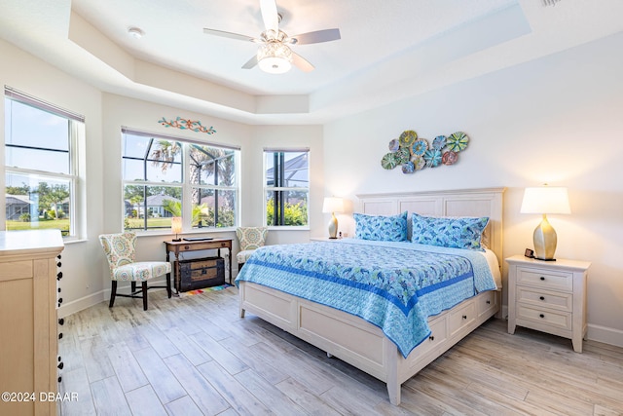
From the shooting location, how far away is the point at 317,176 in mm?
5309

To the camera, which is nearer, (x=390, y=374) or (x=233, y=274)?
(x=390, y=374)

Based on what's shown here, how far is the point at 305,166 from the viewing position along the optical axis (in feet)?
17.6

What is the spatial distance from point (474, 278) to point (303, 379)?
68.9 inches

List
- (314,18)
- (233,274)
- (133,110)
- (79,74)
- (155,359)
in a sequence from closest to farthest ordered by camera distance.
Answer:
1. (155,359)
2. (314,18)
3. (79,74)
4. (133,110)
5. (233,274)

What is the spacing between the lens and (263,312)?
289cm

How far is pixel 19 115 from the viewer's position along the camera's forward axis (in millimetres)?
2875

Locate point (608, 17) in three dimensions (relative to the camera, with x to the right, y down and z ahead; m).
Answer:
(2.44, -1.57, 2.33)

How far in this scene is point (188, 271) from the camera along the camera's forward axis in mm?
4172

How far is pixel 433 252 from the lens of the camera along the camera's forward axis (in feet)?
9.13

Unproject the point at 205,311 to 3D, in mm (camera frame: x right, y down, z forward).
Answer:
(-1257, 1228, 3375)

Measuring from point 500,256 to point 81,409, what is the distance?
3.88 m

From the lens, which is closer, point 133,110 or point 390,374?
point 390,374

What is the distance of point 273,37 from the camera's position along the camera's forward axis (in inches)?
92.7

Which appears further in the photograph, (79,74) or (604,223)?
(79,74)

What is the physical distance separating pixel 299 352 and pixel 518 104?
3.41 metres

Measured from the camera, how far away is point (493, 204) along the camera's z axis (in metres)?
3.23

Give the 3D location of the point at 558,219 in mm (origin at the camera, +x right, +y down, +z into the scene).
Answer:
(2508, 119, 2883)

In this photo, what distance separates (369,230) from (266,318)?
1.86m

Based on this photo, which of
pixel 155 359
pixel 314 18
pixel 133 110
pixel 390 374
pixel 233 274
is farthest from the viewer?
pixel 233 274

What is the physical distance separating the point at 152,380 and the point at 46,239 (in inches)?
47.1

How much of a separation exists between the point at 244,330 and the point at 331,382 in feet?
3.82

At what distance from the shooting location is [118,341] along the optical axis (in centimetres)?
260
